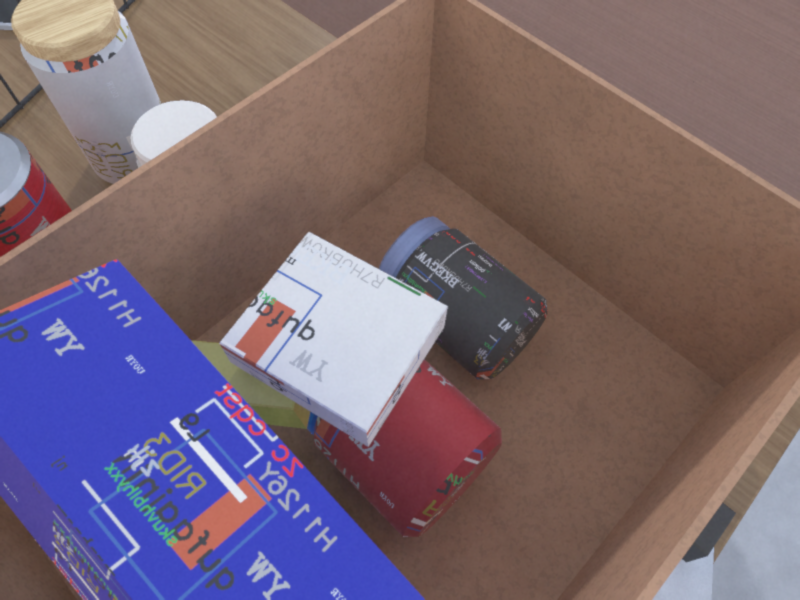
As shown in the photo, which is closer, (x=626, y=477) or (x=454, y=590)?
(x=454, y=590)

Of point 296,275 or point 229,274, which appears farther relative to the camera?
point 229,274

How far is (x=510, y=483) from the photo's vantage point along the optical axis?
0.418 meters

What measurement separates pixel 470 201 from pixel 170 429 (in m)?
0.356

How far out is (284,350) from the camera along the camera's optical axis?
31.2 cm

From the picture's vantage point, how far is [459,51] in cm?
42.7

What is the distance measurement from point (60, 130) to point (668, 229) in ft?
1.657

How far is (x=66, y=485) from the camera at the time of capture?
20.1 cm

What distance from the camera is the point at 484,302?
1.322 feet

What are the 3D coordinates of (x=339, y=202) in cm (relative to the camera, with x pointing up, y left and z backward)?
(7.4, 4.6, -48.9)

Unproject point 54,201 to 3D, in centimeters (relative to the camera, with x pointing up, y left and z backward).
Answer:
(6.7, 23.6, -43.9)

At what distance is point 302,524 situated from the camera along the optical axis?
224 millimetres

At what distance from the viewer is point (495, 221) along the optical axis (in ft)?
1.698

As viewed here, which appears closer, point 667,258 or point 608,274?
point 667,258

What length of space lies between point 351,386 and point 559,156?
0.220m

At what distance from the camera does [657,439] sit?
43.3 centimetres

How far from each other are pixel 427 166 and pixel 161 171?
261 mm
